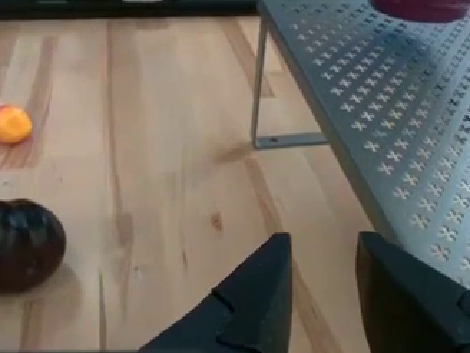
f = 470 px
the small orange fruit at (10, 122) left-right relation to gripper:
Left
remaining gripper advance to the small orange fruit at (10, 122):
11.2 inches
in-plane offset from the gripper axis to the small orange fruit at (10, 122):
9.6 inches left, 1.4 inches down
